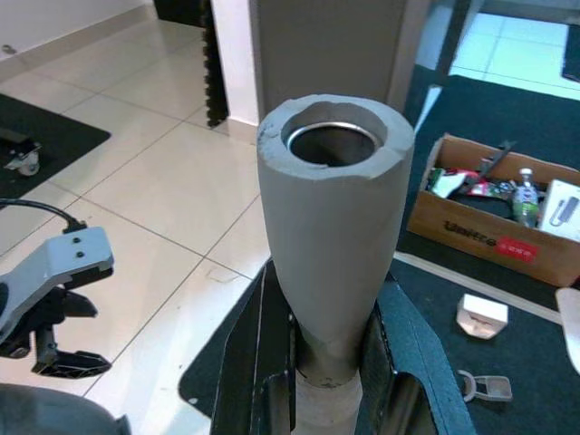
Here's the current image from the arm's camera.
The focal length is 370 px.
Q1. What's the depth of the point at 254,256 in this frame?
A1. 44.7 inches

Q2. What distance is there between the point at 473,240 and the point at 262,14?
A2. 37.9 inches

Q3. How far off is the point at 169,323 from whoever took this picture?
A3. 39.4 inches

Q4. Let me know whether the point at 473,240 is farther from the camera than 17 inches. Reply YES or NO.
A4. YES

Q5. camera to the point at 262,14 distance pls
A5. 46.9 inches

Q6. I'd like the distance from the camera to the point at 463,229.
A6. 41.2 inches

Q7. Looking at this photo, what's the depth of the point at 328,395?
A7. 3.6 inches

